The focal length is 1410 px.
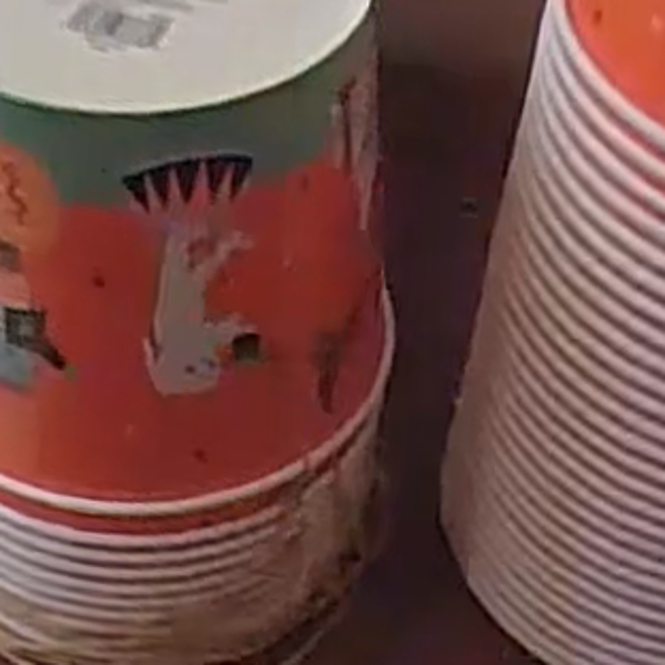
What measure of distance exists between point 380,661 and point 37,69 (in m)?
0.244

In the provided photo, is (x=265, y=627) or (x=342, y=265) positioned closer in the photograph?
(x=342, y=265)

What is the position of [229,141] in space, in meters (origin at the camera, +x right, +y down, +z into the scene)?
(-0.026, -0.047, 0.355)

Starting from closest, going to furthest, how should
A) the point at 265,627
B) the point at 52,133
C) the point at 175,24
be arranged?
the point at 52,133 < the point at 175,24 < the point at 265,627

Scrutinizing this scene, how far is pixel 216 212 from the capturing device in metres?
0.365

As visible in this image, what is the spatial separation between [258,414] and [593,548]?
0.447 feet

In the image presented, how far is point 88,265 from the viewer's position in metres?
0.363

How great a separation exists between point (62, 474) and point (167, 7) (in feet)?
0.451

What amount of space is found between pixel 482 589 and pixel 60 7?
25.0cm

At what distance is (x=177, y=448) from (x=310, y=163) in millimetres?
94

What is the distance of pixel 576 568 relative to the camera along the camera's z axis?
19.05 inches

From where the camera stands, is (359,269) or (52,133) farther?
(359,269)

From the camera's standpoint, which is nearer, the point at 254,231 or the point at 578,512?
the point at 254,231

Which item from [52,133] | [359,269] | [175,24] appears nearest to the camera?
[52,133]

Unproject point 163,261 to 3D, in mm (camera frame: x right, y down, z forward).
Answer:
(-44, -18, 367)

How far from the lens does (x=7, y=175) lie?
14.04 inches

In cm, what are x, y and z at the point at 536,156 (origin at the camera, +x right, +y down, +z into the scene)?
(5.9, -5.0, 42.2)

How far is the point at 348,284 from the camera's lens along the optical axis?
42.2cm

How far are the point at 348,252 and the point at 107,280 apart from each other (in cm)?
7.8

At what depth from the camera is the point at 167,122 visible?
0.349m

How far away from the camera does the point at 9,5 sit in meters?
0.387

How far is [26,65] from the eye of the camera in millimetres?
361

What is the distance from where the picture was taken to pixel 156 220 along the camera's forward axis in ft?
1.172
